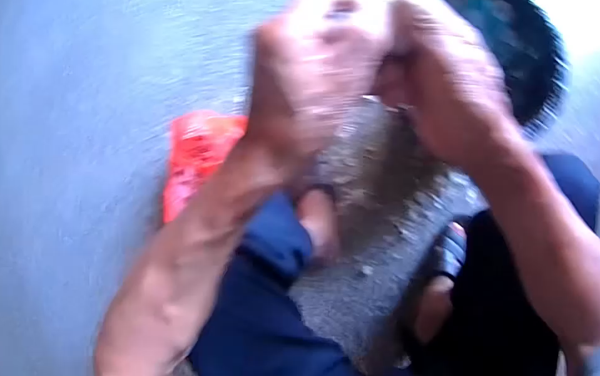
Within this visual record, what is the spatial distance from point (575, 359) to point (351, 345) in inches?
20.45

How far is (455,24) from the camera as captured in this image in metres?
0.228

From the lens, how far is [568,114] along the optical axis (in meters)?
0.657

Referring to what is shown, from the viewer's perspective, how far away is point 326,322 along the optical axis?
0.745 meters

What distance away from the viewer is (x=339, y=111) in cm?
21.4

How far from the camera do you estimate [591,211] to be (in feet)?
1.046

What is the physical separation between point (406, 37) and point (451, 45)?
1.11 inches

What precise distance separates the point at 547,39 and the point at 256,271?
19.96 inches

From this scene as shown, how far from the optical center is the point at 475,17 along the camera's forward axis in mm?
560

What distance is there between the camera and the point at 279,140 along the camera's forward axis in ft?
0.713

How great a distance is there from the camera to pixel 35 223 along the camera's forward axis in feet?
3.073

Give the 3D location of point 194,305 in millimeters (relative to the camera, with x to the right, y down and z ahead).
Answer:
(-76, 84, 262)

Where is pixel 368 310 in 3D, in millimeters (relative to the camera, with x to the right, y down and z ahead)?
(130, 242, 727)

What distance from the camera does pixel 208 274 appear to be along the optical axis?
26.1 centimetres

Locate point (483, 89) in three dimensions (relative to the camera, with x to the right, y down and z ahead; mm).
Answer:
(110, -58, 210)
